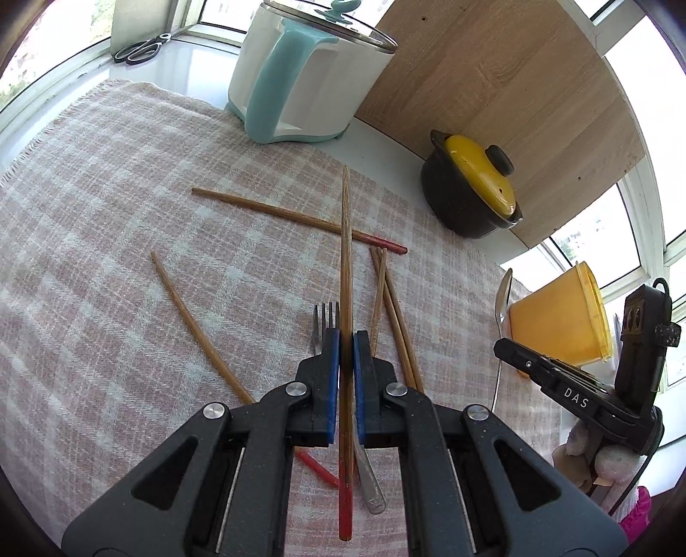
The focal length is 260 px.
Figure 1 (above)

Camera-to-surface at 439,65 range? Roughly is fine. ~11 inches
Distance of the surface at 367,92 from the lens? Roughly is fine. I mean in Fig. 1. ~10 inches
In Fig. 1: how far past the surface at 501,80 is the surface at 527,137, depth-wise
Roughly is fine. ~2 inches
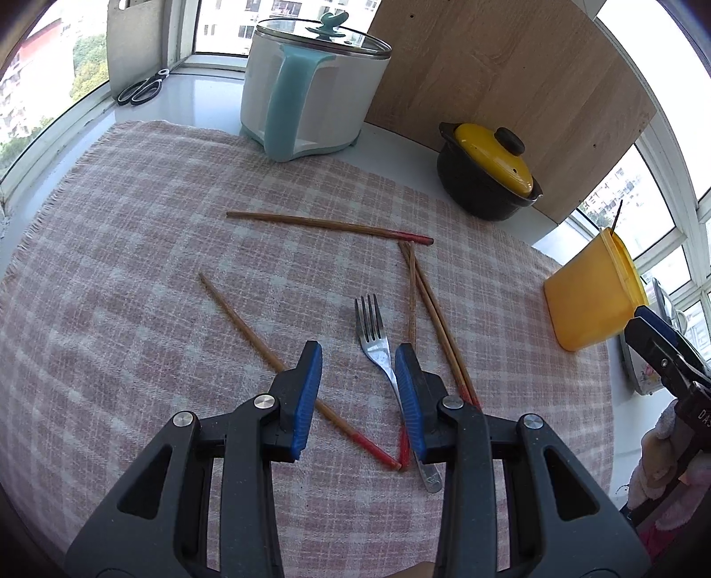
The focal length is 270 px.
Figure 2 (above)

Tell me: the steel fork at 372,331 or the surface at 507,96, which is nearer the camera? The steel fork at 372,331
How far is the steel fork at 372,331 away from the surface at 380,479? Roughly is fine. ~5 inches
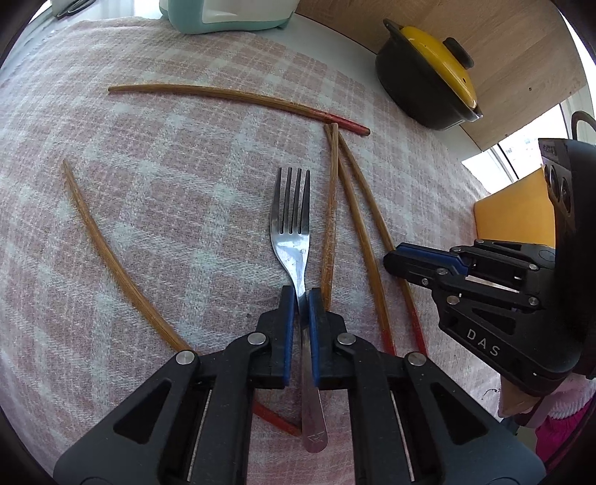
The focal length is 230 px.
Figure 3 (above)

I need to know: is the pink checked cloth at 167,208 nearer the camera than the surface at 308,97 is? Yes
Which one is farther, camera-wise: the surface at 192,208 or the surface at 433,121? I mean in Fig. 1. The surface at 433,121
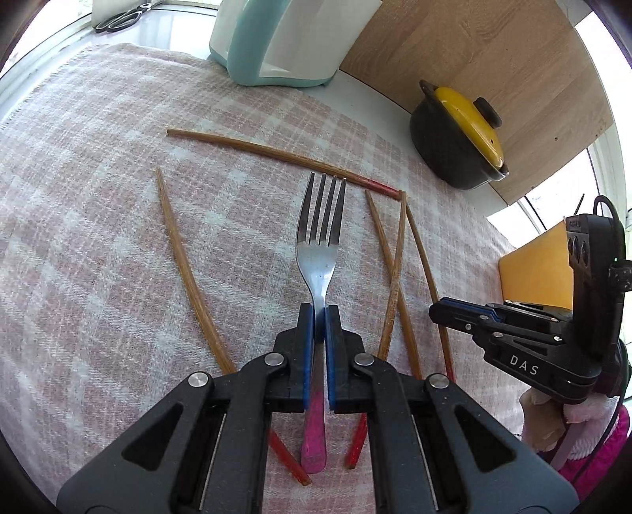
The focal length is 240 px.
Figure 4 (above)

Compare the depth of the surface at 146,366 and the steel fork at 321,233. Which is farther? The steel fork at 321,233
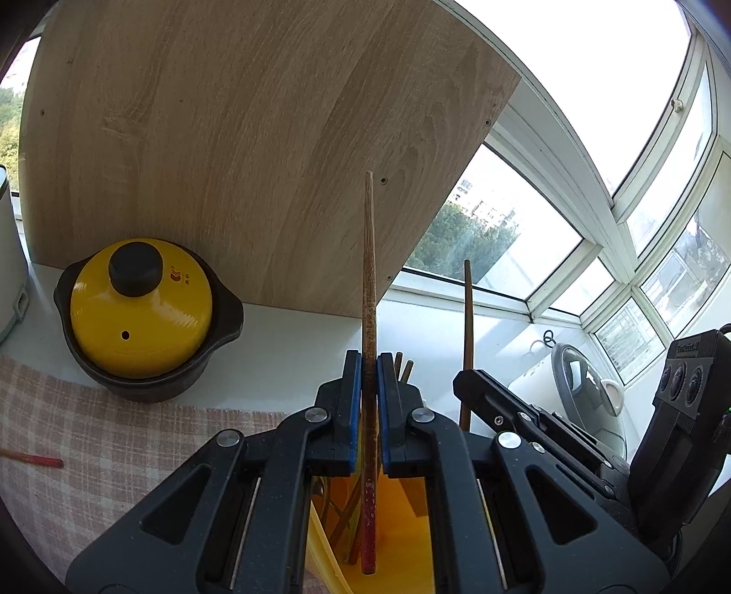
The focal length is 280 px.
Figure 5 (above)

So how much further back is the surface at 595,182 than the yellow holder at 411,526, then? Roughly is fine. ~9 inches
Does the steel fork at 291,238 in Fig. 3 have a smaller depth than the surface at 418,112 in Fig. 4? Yes
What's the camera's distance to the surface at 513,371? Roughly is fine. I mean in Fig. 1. ~12 inches
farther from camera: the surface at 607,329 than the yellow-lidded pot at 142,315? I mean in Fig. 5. Yes
